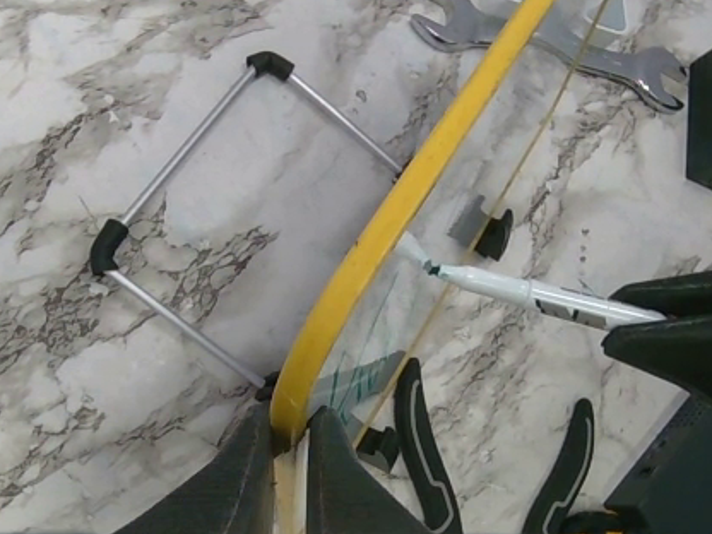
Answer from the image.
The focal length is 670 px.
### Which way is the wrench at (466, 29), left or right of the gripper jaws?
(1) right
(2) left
1

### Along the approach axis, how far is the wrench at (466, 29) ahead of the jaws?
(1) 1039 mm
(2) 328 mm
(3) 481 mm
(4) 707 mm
2

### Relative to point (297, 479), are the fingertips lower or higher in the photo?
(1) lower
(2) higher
2

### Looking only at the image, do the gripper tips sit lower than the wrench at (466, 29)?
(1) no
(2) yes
2

